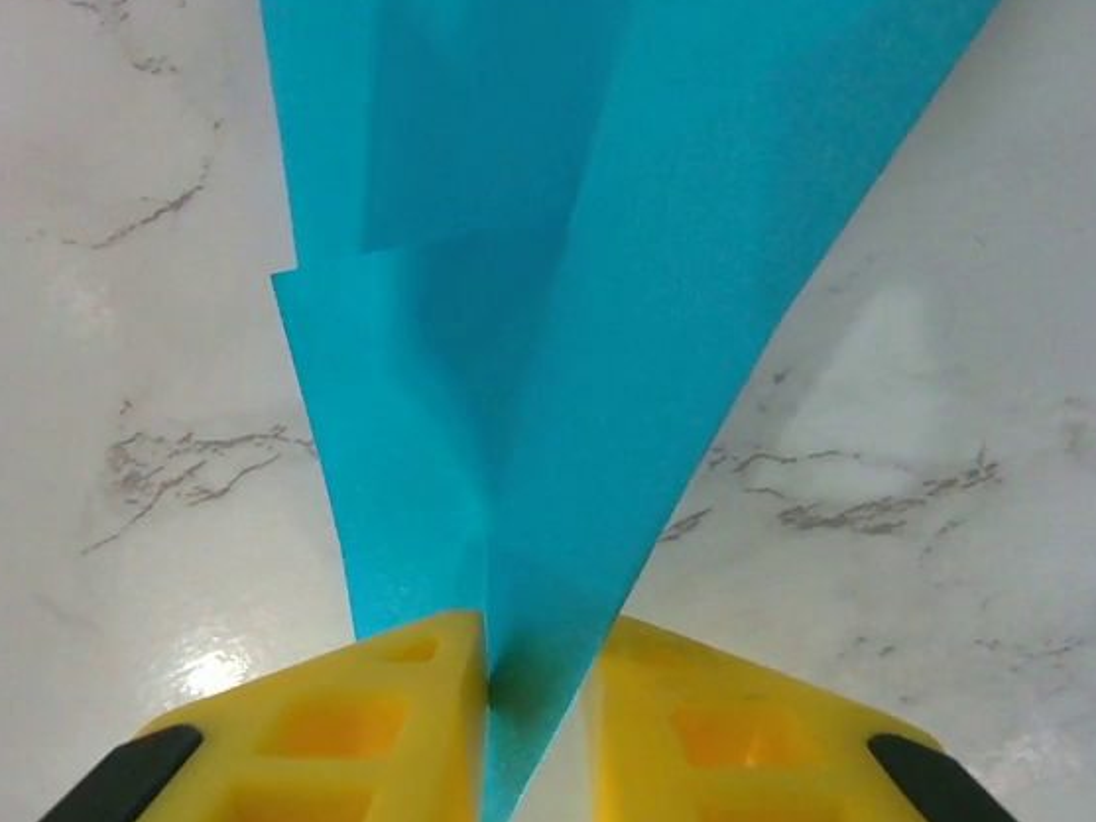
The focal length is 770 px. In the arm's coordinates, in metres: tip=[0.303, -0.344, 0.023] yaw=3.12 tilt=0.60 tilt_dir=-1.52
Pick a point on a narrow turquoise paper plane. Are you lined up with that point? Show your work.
Narrow turquoise paper plane: pixel (575, 166)
Where the gripper would land if lowered vertically: (534, 653)
Gap right in the picture ≈ 0.005 m
Gap up in the picture ≈ 0.064 m
Picture right, in the arm's axes = (cos(yaw), sin(yaw)) = (cos(3.12), sin(3.12)) = (-1.000, 0.022)
Picture up, in the arm's axes = (-sin(yaw), cos(yaw)) = (-0.022, -1.000)
Move = gap right × picture right + gap up × picture up = 0.005 × (-1.000, 0.022) + 0.064 × (-0.022, -1.000) = (-0.006, -0.064) m
New position = tip + move = (0.303, -0.344) + (-0.006, -0.064) = (0.297, -0.408) m
Distance to move = √((-0.006)² + (-0.064)²) = 0.064 m
Lined up (within 0.02 m)? 0.064 ≥ 0.02, so no
